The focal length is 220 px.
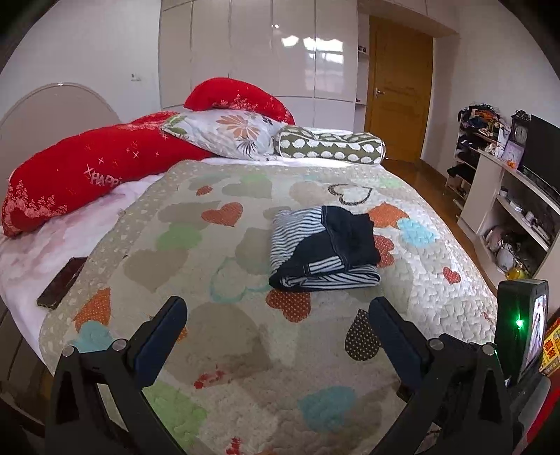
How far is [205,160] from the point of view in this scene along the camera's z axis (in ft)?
2.435

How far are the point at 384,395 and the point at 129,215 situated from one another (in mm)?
584

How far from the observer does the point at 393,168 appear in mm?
2368

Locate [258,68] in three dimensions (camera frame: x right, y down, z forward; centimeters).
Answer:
(-18.7, -161.8, 163.0)

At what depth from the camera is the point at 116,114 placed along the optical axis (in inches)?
48.69

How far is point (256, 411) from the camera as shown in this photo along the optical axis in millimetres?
160

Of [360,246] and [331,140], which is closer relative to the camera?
[360,246]

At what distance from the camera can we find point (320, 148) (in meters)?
0.713

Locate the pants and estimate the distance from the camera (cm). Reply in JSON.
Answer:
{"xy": [324, 249], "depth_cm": 28.4}

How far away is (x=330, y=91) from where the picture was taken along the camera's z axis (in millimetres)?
1727

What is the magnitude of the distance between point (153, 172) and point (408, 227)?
78.0 cm

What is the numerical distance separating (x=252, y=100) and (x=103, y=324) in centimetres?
94.1

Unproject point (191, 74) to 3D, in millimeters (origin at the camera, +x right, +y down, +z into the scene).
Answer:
(-900, -1678, 1641)

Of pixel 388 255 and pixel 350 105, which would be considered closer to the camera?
pixel 388 255

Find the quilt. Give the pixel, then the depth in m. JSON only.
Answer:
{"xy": [245, 350], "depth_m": 0.215}

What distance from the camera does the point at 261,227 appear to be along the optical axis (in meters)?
0.404

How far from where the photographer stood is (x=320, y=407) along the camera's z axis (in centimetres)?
16.0

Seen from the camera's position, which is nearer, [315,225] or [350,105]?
[315,225]

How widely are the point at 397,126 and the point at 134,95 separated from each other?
313.9 centimetres
